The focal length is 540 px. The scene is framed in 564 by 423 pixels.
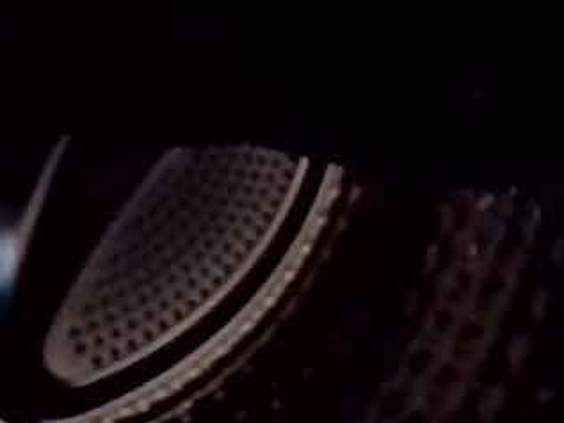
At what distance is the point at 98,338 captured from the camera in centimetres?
9.7

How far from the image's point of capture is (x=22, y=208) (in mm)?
82

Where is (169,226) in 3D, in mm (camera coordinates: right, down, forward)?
(-20, 3, 97)

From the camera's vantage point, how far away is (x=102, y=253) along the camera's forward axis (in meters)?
0.092

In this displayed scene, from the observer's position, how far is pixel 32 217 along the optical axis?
0.082 metres

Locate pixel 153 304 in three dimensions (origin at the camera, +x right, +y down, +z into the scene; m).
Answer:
(-0.024, 0.017, 0.101)

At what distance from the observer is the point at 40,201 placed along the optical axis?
8.1 centimetres

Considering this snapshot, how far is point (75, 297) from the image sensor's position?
93mm

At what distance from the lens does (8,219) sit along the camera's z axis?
0.083m

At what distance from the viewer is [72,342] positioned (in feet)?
0.311

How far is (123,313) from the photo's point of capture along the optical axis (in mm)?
98

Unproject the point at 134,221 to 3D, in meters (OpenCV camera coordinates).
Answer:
(-0.026, 0.002, 0.093)
